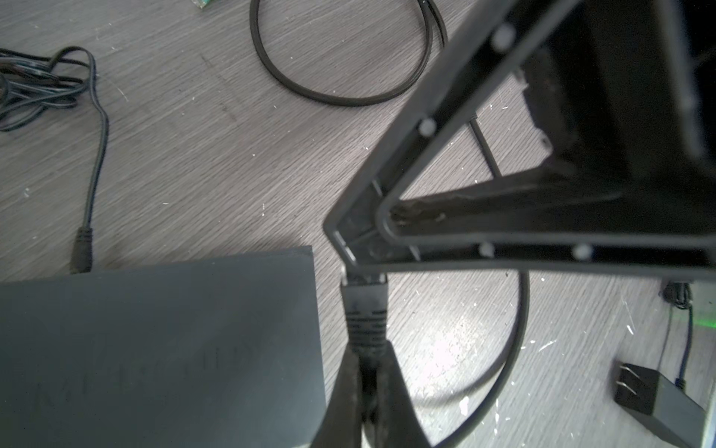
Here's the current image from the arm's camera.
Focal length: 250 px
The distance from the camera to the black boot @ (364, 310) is 8.9 cm.
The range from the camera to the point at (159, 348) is 13.3 cm.
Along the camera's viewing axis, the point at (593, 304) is 23.5 cm out.
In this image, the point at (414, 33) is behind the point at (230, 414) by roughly 13.4 cm.
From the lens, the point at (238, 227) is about 18.1 cm away.
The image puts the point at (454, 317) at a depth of 20.2 cm.
